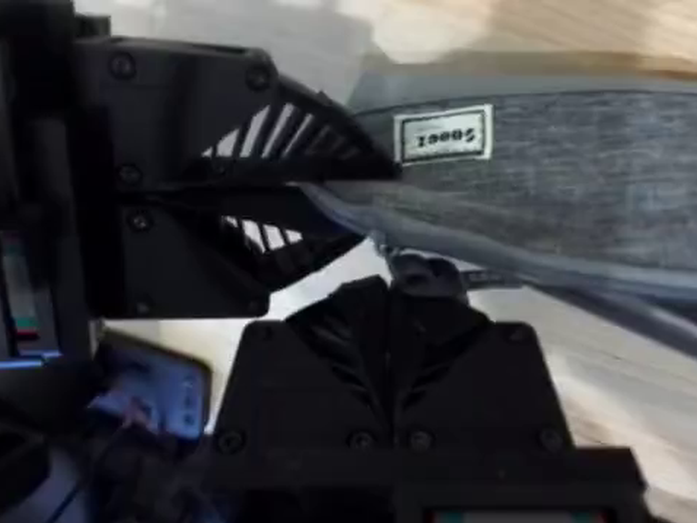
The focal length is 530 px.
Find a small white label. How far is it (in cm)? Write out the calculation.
Pixel: (442, 136)
Opposite edges: (394, 138), (490, 131)
Size in pixels = sqrt((490 - 394)**2 + (138 - 131)**2) = 96 px
Actual size ~ 3.6 cm
Depth = focal length * actual size / size in pixels = 530 * 3.6 / 96 = 19.9 cm
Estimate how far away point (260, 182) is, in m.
0.174
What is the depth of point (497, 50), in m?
0.219
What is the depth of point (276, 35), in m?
0.236
